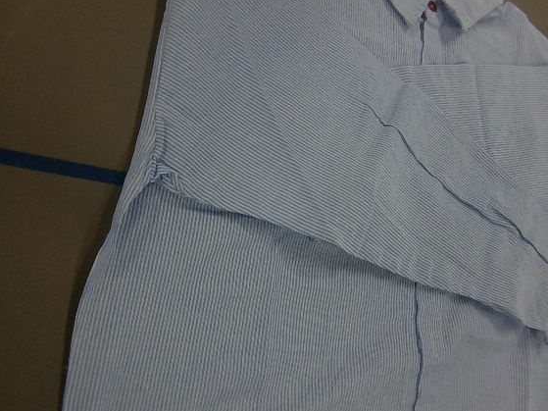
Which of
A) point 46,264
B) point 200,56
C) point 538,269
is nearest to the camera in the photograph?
point 46,264

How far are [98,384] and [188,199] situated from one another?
12.9cm

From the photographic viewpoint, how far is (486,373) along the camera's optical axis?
1.330 feet

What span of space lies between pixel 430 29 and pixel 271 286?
306 mm

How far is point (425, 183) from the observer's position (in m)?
0.409

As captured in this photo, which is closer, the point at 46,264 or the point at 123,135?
the point at 46,264

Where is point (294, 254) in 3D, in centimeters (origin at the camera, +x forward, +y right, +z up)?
(35.0, 1.6, -3.8)

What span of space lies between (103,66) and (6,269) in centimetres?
14.6

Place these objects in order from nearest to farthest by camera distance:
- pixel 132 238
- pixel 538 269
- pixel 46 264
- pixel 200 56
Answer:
1. pixel 46 264
2. pixel 132 238
3. pixel 200 56
4. pixel 538 269

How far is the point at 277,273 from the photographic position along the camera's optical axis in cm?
34.1

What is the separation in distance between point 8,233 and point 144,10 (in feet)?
0.598

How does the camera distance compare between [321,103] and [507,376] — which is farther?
[507,376]

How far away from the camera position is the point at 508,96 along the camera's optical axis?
0.480 metres

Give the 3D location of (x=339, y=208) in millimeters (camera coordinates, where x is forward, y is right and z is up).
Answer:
(364, 53, -2)

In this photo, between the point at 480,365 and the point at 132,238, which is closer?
the point at 132,238

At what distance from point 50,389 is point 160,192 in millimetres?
137

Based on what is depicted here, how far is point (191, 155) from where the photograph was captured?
327 millimetres

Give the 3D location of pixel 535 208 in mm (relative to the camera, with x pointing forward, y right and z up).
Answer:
(460, 267, -3)

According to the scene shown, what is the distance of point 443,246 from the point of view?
40.3 cm

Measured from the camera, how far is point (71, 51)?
1.013 feet

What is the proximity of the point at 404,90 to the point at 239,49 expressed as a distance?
0.161m

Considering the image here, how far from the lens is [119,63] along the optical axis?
321 millimetres

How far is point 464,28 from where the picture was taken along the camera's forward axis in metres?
0.465
